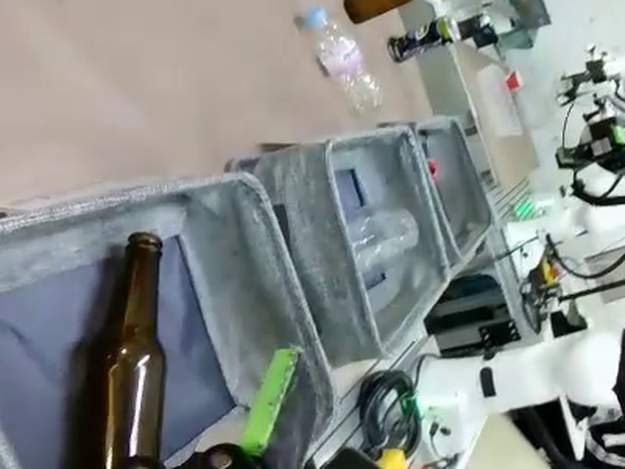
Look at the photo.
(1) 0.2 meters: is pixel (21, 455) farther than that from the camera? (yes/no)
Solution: Yes
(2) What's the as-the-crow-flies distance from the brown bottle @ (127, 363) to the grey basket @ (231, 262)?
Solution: 0.16 meters
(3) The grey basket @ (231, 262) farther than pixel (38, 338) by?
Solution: 0.15 meters
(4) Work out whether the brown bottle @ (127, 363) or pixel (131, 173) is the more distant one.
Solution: Pixel (131, 173)
